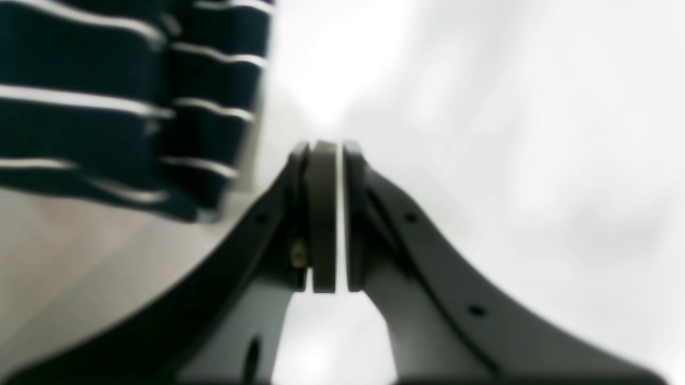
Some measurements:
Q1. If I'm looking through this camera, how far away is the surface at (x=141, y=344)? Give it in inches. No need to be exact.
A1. 2

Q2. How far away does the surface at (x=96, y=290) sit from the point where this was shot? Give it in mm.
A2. 175

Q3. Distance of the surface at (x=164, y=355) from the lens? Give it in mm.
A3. 48

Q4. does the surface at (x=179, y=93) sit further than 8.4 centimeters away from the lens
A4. yep

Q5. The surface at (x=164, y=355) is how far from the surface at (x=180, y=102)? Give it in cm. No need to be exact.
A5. 15

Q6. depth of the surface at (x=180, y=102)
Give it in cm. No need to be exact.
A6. 17

